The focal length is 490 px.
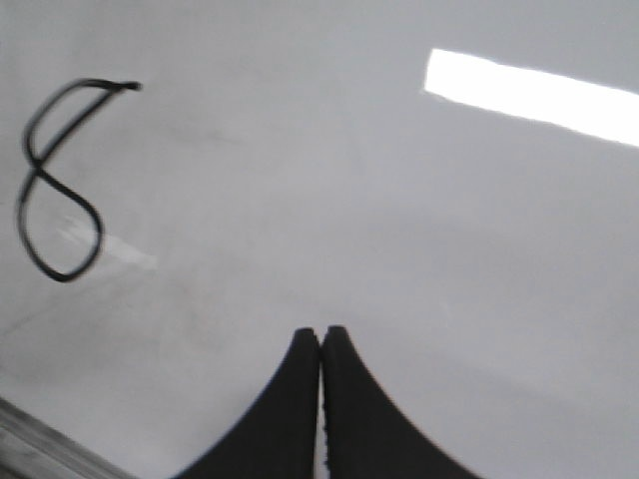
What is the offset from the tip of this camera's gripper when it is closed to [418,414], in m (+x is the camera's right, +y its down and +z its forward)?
(0.033, 0.034, 0.058)

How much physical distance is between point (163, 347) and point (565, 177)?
166 millimetres

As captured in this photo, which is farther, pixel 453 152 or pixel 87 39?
pixel 87 39

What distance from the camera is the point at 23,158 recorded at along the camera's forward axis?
0.221m

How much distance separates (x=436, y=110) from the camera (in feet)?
0.630

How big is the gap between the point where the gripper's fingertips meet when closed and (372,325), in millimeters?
68

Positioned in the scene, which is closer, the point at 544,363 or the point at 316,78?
the point at 544,363

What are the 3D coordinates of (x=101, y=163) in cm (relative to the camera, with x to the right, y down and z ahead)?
(-9.7, -2.9, 21.4)

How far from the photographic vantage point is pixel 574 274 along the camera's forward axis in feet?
0.568

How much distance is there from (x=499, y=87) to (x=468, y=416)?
12.3 centimetres

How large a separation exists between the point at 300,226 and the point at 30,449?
0.138 meters

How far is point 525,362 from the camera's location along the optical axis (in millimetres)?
172

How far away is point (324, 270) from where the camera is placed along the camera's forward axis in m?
0.189

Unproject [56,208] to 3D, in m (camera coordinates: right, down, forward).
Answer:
(-0.116, -0.009, 0.214)

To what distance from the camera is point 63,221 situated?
0.696 feet

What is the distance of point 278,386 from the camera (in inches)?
3.48

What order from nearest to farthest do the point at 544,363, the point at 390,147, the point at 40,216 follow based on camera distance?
the point at 544,363
the point at 390,147
the point at 40,216

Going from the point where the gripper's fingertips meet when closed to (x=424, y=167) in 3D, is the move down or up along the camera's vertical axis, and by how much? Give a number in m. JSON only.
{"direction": "up", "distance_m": 0.056}

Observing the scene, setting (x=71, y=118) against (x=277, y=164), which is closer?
(x=277, y=164)

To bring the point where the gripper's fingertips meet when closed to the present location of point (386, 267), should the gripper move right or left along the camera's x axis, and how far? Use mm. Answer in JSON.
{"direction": "right", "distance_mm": 23}

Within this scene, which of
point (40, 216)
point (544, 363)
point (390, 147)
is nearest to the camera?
point (544, 363)

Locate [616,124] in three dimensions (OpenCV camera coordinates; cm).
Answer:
(10.6, -3.8, 17.9)

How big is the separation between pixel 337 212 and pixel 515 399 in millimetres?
92

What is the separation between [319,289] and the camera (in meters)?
0.188

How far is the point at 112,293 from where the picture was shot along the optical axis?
7.98 inches

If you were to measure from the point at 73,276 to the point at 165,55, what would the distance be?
4.09 inches

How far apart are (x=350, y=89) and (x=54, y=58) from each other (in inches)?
5.55
